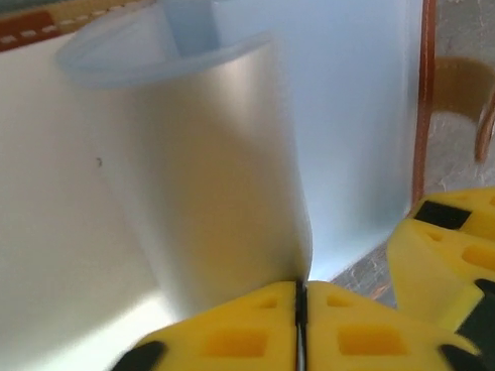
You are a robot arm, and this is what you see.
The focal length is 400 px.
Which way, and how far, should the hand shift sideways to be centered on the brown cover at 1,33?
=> left by 0.051 metres
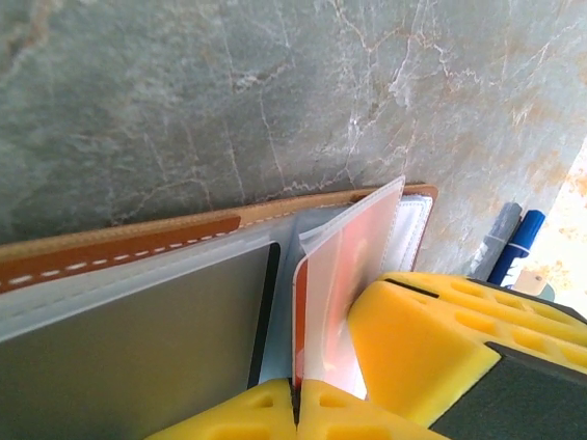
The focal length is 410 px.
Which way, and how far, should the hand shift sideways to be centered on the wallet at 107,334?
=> left by 0.027 metres
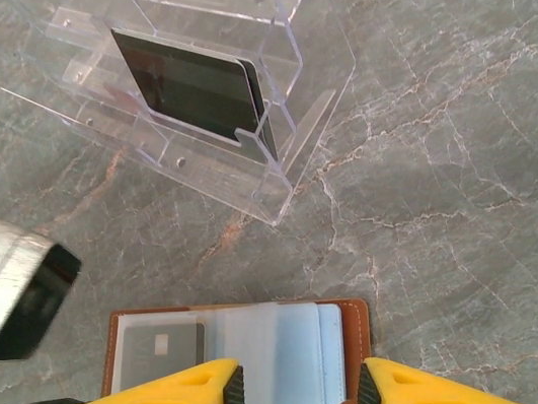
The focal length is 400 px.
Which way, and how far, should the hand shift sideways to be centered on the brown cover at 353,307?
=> right by 0.025 metres
